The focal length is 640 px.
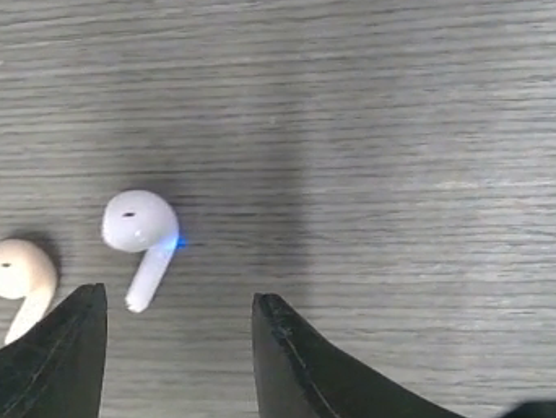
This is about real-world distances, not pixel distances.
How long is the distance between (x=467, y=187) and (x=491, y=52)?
0.099 feet

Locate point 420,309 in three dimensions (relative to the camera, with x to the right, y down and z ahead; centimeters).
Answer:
(3.4, 2.5, 16.0)

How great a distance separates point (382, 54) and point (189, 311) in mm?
77

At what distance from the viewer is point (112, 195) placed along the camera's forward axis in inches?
6.13

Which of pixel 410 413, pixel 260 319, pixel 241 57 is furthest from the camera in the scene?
pixel 241 57

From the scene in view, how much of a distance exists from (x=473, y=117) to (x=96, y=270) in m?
0.097

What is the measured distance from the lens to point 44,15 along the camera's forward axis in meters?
0.148

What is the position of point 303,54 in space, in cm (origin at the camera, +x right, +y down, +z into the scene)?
(0.5, -3.5, 14.9)

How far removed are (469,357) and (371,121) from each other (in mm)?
63

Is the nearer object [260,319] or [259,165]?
[260,319]

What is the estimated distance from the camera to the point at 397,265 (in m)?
0.158

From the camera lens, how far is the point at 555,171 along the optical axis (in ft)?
0.501

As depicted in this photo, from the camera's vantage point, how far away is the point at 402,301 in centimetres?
15.9

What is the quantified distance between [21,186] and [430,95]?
3.97 inches

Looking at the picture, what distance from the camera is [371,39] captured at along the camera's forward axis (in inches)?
5.82

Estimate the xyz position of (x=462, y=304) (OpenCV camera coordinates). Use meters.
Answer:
(0.044, 0.023, 0.159)

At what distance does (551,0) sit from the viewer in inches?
5.74

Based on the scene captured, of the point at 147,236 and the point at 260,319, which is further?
the point at 147,236

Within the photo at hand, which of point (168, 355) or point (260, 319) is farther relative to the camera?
point (168, 355)

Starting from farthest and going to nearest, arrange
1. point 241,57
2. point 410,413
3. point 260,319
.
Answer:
point 241,57
point 260,319
point 410,413

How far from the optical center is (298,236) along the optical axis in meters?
0.157

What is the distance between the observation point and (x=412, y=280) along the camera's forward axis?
0.158 meters

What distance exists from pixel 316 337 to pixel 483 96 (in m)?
0.071
